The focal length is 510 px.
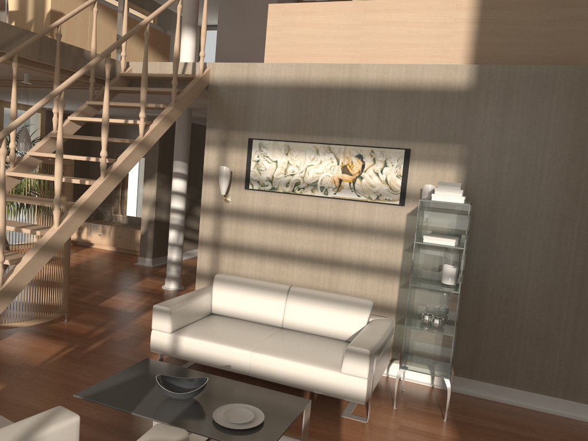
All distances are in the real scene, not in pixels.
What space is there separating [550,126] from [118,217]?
7.81 meters

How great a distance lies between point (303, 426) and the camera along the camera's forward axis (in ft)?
10.3

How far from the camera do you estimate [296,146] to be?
4.69 m

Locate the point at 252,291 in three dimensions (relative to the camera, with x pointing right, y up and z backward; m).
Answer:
(-0.36, -0.62, -4.44)

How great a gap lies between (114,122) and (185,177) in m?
2.33

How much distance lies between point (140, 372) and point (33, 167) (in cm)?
209

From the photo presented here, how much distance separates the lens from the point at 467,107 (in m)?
4.14

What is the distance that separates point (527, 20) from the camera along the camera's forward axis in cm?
412

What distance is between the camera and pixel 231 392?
3.24 meters

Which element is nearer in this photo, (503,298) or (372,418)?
(372,418)

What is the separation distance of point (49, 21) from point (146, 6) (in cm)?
562

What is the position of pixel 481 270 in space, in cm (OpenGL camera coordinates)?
(154, -41, -419)

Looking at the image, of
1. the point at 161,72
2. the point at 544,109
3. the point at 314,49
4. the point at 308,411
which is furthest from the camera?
the point at 161,72

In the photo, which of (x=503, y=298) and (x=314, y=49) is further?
(x=314, y=49)

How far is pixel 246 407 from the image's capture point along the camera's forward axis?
119 inches

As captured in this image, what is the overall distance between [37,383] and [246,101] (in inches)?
116

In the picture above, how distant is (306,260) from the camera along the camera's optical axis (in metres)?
4.74

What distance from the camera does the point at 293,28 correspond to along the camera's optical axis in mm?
4847

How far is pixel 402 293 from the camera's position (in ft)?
14.5

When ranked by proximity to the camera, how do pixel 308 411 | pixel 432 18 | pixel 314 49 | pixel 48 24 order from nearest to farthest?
pixel 308 411 < pixel 432 18 < pixel 314 49 < pixel 48 24

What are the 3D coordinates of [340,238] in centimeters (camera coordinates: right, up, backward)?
(42, -16, -460)

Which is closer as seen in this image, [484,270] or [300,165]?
[484,270]

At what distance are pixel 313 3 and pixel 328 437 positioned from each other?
12.2ft
